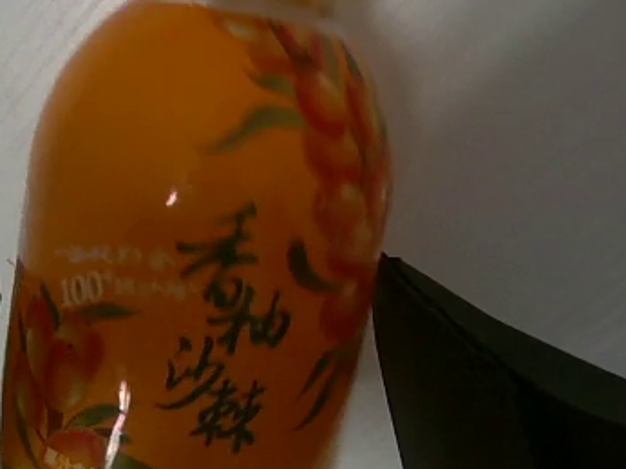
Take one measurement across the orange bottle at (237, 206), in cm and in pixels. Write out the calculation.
Real size ≈ 6.0 cm
Endpoints: (28, 180), (385, 225)
Size in the image = √((385 − 28)² + (225 − 180)²) = 360 px
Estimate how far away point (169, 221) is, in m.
0.102
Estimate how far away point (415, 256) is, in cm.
15.7
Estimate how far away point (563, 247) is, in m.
0.147
